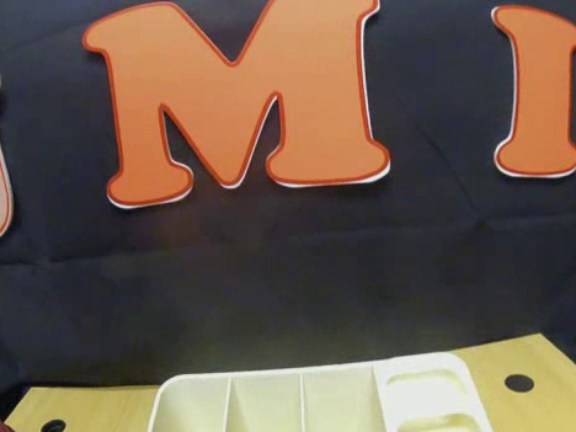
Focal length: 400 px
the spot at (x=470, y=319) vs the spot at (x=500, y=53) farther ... the spot at (x=470, y=319)
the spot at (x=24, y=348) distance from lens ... 57.4 cm
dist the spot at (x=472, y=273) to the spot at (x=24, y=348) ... 78.9 cm
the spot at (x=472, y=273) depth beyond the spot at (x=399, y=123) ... 9.8 cm
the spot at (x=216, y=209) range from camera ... 49.5 cm
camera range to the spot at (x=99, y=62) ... 42.7 cm
